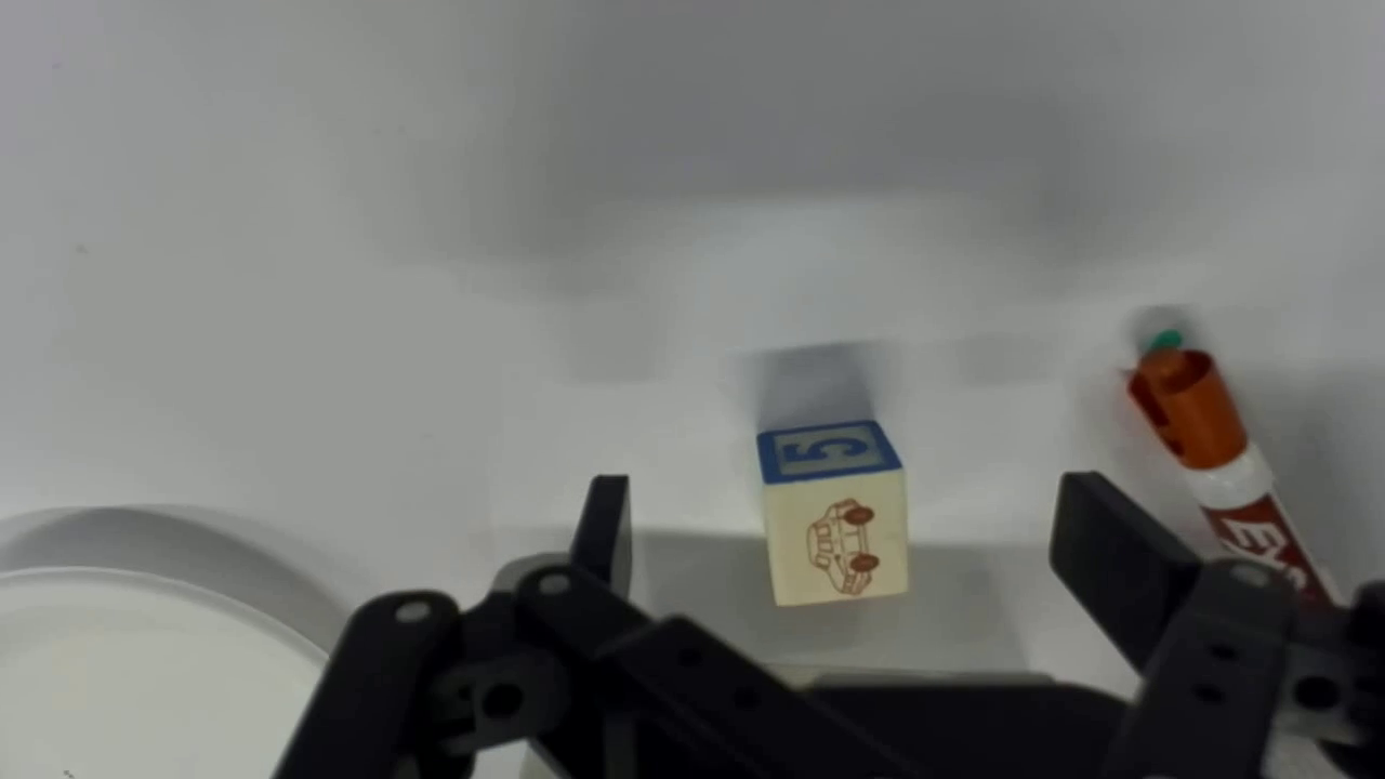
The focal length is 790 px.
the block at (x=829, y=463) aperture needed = 0.030 m
